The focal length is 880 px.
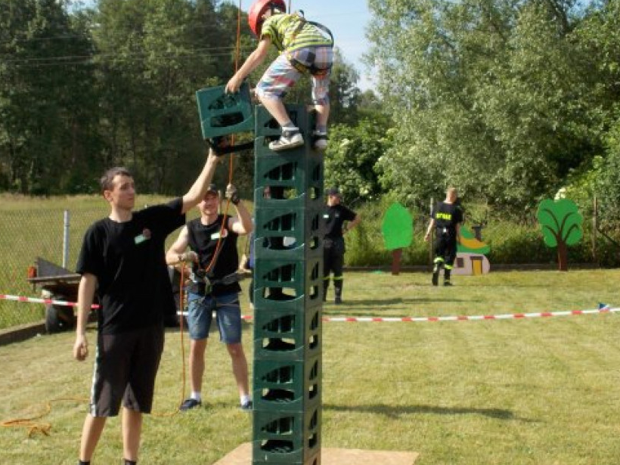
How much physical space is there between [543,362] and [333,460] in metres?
4.02

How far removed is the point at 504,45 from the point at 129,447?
985 inches

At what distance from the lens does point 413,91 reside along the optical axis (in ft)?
98.5

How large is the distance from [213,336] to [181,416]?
4160 mm

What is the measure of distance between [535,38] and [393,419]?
2148cm

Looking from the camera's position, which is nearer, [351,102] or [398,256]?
[398,256]

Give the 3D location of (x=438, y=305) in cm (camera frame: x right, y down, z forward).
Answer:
(218, 123, 1474)

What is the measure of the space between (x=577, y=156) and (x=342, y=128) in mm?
11050

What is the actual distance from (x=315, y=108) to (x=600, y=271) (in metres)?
17.2

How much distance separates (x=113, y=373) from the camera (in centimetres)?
526

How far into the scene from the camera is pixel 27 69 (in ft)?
192

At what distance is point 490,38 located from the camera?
28.3 meters

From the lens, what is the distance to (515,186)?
91.1 feet

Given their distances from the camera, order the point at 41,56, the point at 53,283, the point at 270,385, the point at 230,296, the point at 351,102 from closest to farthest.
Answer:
the point at 270,385, the point at 230,296, the point at 53,283, the point at 41,56, the point at 351,102

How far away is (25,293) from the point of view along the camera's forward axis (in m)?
14.1

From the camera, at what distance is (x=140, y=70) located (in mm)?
65759

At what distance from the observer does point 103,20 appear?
7083 cm

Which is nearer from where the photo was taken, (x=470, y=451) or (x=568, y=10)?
(x=470, y=451)

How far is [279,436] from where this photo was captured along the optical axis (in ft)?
16.6

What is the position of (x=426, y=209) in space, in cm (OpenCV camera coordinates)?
(396, -77, 2958)

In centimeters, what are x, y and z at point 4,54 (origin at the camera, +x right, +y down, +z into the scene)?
(-2005, -1174, 5820)

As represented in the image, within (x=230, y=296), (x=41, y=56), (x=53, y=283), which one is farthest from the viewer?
(x=41, y=56)
